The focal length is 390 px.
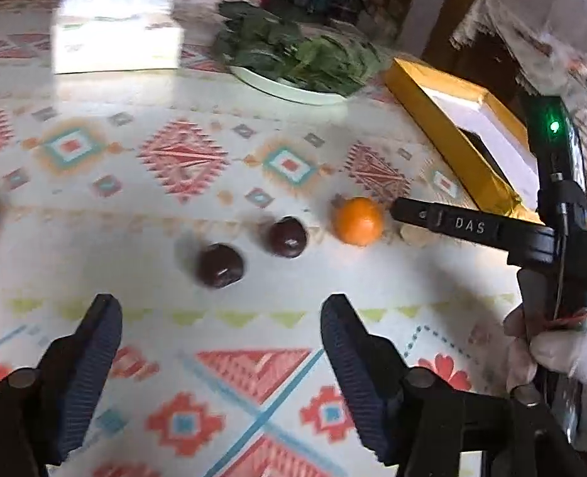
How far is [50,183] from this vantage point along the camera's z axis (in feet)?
0.76

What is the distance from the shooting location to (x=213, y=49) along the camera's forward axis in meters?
0.45

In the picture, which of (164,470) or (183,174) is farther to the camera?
(183,174)

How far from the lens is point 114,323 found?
0.332ft

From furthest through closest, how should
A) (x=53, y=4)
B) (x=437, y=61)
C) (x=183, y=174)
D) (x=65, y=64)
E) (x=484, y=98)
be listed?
1. (x=437, y=61)
2. (x=484, y=98)
3. (x=53, y=4)
4. (x=65, y=64)
5. (x=183, y=174)

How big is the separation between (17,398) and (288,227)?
0.20 metres

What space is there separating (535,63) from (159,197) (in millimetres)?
1644

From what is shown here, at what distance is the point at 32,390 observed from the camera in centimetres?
6.3

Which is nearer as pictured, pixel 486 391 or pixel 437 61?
pixel 486 391

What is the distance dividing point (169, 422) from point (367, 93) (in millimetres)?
472

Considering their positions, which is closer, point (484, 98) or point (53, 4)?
point (53, 4)

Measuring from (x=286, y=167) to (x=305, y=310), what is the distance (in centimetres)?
13.9

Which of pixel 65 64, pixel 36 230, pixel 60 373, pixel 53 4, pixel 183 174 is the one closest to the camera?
pixel 60 373

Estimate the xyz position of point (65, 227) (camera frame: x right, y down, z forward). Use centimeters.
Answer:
(-14.3, -0.5, 21.4)

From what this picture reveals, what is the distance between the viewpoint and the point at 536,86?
4.171 ft

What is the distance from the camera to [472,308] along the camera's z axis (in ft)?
0.94

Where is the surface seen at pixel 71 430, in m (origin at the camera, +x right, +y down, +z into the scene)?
(-0.044, 0.042, 0.064)

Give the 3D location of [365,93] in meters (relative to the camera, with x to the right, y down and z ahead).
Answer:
(0.104, -0.195, 0.500)

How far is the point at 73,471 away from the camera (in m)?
0.13

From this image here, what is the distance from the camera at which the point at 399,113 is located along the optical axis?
491mm

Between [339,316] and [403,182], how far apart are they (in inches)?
11.59

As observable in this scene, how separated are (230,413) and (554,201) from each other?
0.693 ft

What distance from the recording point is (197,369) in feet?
0.62
